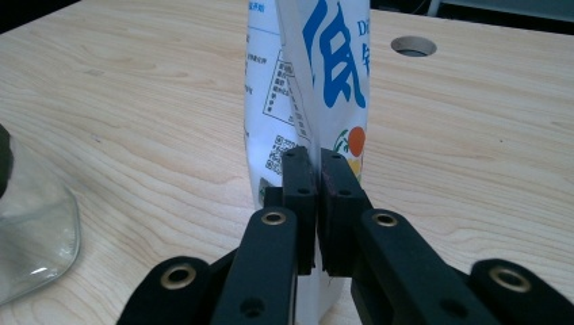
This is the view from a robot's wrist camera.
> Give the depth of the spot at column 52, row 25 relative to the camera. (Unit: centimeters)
44.2
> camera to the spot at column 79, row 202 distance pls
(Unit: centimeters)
21.4
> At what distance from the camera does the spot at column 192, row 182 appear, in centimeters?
22.0
